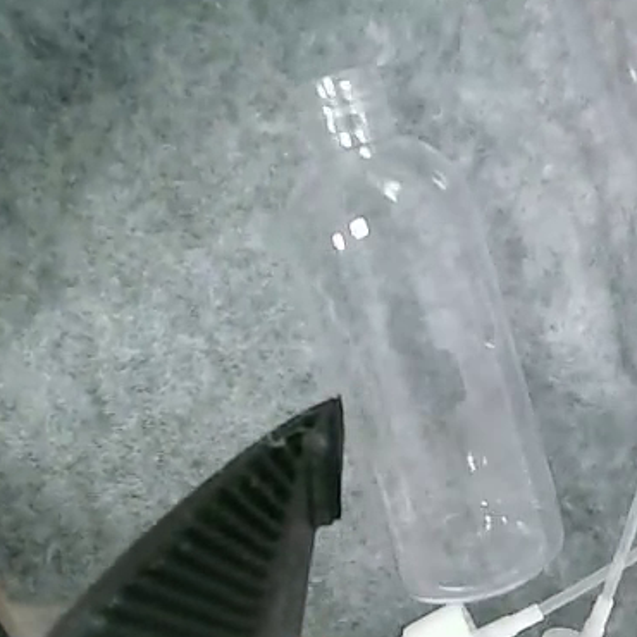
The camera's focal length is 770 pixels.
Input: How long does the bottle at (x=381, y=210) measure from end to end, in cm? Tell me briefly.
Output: The real-world length of the bottle at (x=381, y=210) comes to approximately 13.8 cm.
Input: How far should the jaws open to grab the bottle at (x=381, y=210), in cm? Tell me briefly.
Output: The true width of the bottle at (x=381, y=210) is 4.2 cm.
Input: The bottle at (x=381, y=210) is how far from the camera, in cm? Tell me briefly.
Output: The bottle at (x=381, y=210) is at a depth of 18.7 cm.
